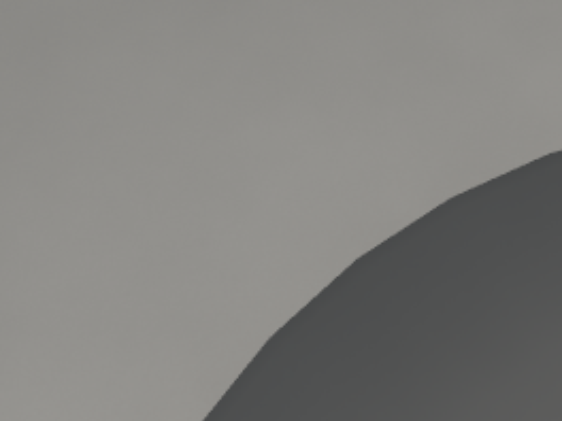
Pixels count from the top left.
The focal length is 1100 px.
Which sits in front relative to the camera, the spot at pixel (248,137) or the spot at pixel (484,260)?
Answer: The spot at pixel (484,260) is nearer the lens.
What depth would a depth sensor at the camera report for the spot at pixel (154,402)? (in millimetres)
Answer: 218 mm from the camera.
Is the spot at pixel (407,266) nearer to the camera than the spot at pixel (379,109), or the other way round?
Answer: Closer: the spot at pixel (407,266)
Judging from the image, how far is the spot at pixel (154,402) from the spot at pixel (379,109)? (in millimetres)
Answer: Straight line: 82 mm.
